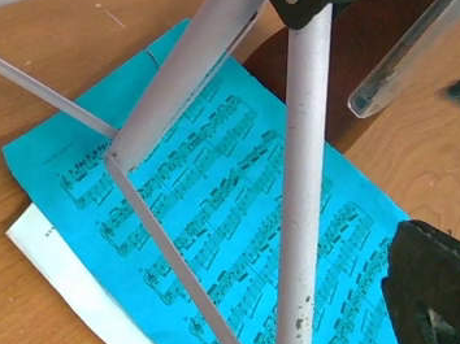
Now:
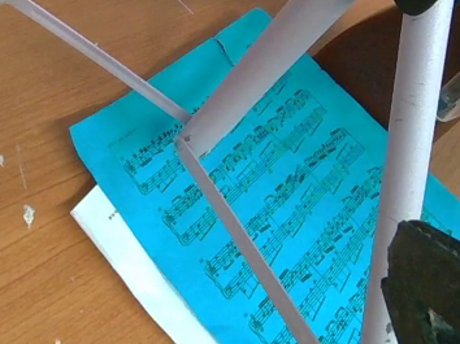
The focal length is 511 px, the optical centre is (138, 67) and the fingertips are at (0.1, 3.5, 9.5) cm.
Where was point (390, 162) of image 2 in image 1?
[288, 167]
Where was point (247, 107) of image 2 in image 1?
[167, 120]
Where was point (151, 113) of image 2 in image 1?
[85, 128]
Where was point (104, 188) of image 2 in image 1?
[40, 206]
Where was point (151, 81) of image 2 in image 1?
[79, 99]
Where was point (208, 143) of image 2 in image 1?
[135, 157]
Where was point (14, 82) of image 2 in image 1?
out of view
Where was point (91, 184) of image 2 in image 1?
[27, 203]
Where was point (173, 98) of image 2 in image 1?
[100, 114]
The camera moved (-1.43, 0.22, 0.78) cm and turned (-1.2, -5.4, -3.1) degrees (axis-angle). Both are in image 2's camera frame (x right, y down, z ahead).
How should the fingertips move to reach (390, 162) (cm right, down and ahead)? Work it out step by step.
Match in image 1: (288, 167)
Lens distortion: small
With the camera's turn undone = (288, 167) rotated by (1.2, 5.4, 3.1) degrees = (336, 168)
Parallax in x = 336 − 390 = -54 px
Pixels from centre = 336 − 138 = 198 px
Depth = (focal length × move right − pixels from centre × move ahead) ÷ parallax = (511 × (-1.43) − 198 × 0.78) ÷ (-54) = (-730.73 − 154.44) ÷ (-54) = -885.17 ÷ (-54) = 16.4 cm
Right of the camera = (x − centre x) × depth ÷ focal length = (390 − 138) × 16.4 ÷ 511 = 8.1 cm
Down from the camera = (y − centre y) × depth ÷ focal length = (162 − 67) × 16.4 ÷ 511 = 3.0 cm
Offset = (right, down, depth) − fingertips = (8.1, 3.0, 16.4) − (0.1, 3.5, 9.5) = (8.0, -0.5, 6.9) cm
Between the fingers? no
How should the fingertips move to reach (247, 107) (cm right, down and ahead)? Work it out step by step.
Match in image 1: (167, 120)
Lens distortion: small
With the camera's turn undone = (167, 120) rotated by (1.2, 5.4, 3.1) degrees = (213, 112)
Parallax in x = 213 − 247 = -34 px
Pixels from centre = 213 − 138 = 75 px
Depth = (focal length × move right − pixels from centre × move ahead) ÷ parallax = (511 × (-1.43) − 75 × 0.78) ÷ (-34) = (-730.73 − 58.5) ÷ (-34) = -789.23 ÷ (-34) = 23.2 cm
Right of the camera = (x − centre x) × depth ÷ focal length = (247 − 138) × 23.2 ÷ 511 = 4.9 cm
Down from the camera = (y − centre y) × depth ÷ focal length = (107 − 67) × 23.2 ÷ 511 = 1.8 cm
Offset = (right, down, depth) − fingertips = (4.9, 1.8, 23.2) − (0.1, 3.5, 9.5) = (4.8, -1.7, 13.7) cm
Between the fingers? no
